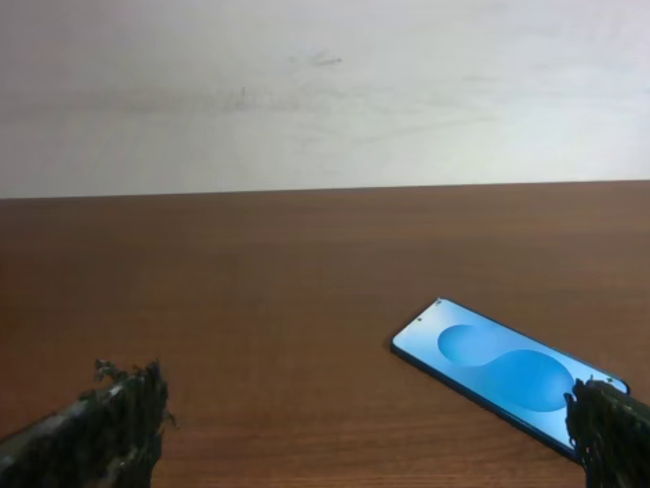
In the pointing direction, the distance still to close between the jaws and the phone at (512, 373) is 17cm.
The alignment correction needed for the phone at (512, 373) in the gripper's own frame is 10cm right and 15cm down.
